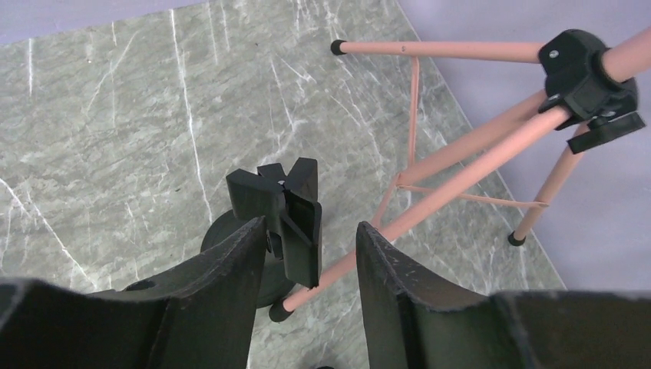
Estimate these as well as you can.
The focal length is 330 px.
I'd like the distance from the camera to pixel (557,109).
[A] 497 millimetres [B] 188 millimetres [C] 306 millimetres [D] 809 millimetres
B

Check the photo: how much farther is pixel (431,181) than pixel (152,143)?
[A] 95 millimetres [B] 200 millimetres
A

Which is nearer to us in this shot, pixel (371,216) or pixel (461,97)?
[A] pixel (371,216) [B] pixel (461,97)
A

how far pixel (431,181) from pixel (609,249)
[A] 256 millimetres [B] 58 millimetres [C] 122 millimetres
A

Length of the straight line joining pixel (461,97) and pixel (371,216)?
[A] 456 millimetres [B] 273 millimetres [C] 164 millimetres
B

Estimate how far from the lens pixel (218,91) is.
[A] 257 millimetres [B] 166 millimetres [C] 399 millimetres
C

